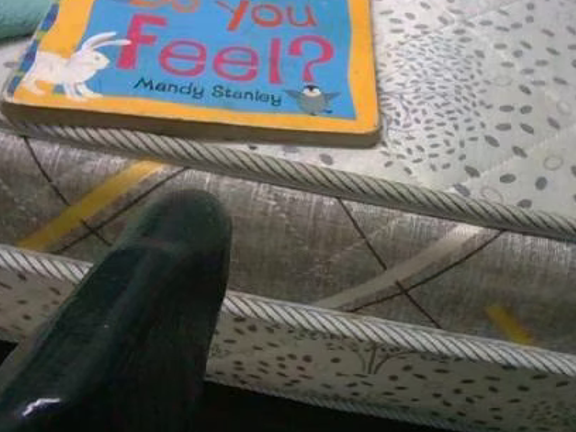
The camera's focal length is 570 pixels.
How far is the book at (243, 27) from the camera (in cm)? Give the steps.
True size ≈ 17.1 cm
Endpoints: (50, 9), (370, 40)
Apparent size = √((370 - 50)² + (40 - 9)²) = 321 px
Distance = focal length · true size / apparent size = 570 · 17.1 / 321 = 30.4 cm
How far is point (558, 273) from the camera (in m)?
0.264
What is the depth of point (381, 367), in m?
0.334
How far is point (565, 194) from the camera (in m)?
0.279
